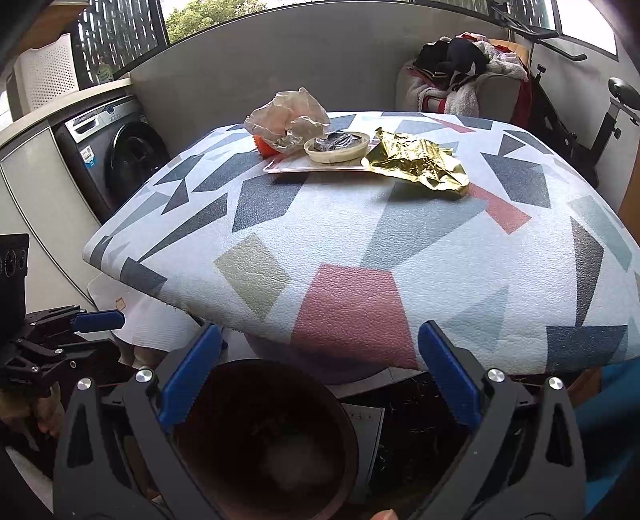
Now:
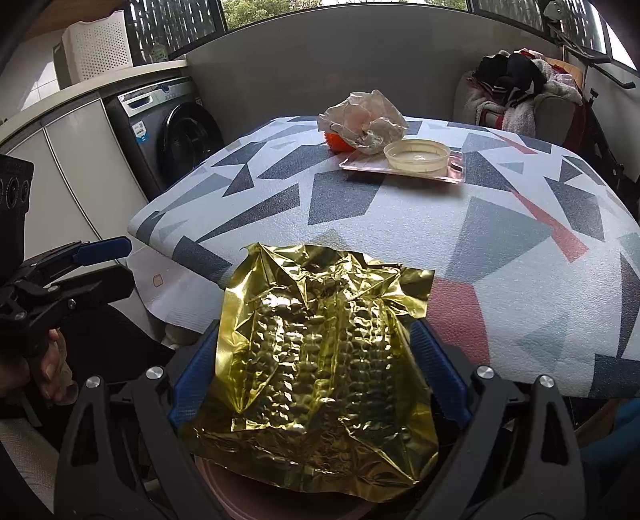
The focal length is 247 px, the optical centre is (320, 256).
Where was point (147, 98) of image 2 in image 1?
[93, 122]
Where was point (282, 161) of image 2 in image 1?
[216, 172]
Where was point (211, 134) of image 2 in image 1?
[158, 151]
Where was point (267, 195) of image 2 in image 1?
[198, 207]
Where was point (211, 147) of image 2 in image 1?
[158, 164]
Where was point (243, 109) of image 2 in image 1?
[187, 122]
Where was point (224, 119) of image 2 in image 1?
[169, 135]
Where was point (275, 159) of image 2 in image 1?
[209, 170]
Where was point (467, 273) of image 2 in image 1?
[385, 260]
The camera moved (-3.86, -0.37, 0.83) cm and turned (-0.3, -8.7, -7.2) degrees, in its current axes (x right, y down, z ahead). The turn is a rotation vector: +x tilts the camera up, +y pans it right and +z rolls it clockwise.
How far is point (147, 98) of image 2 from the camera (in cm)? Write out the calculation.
Same point in image 1: (93, 122)
Lens distortion: too large to triangulate
Depth ≈ 61.3 cm
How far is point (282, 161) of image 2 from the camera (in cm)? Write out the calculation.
Same point in image 1: (216, 172)
Lens distortion: too large to triangulate
Depth ≈ 41.2 cm
